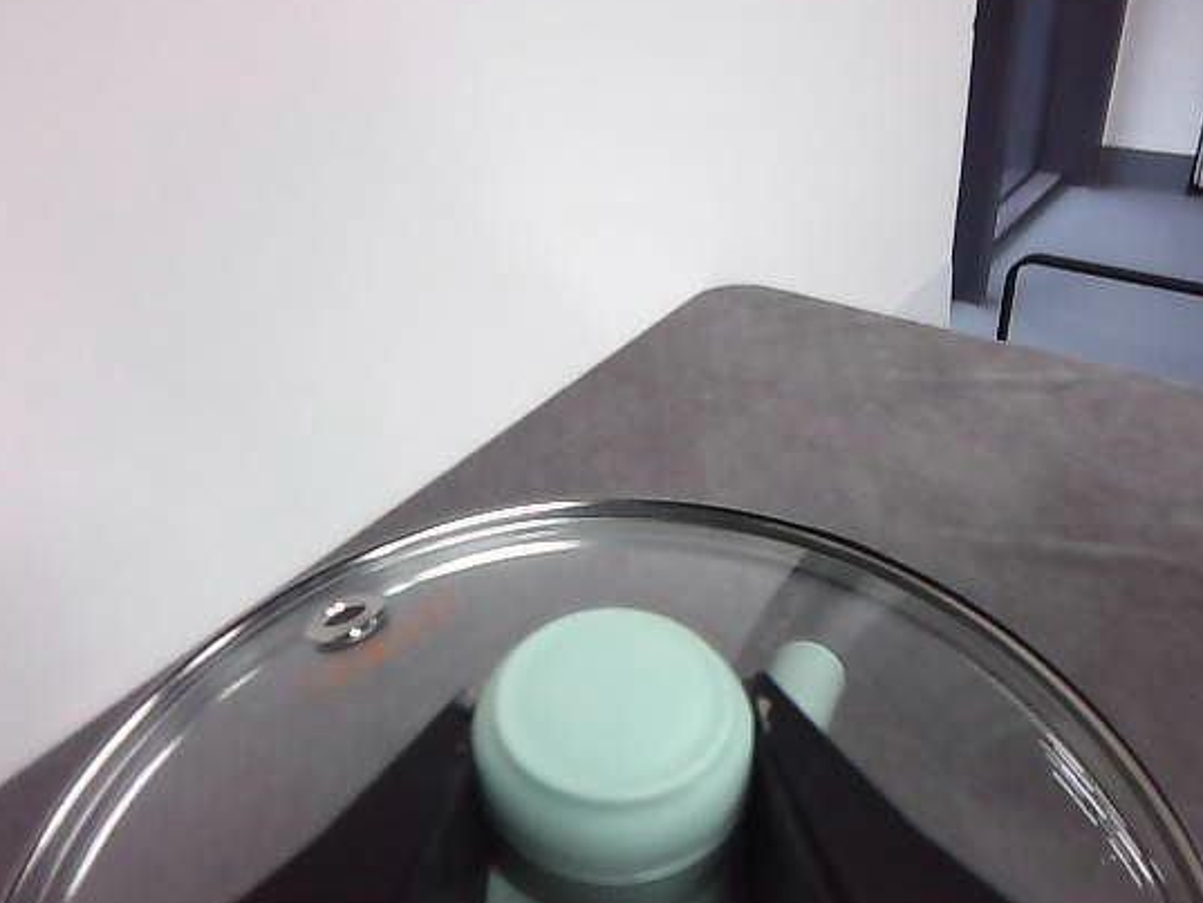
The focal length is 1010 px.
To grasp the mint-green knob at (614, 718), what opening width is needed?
2.8 cm
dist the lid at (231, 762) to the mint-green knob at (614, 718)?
7.8 cm
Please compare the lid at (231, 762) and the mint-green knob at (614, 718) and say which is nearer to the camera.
the mint-green knob
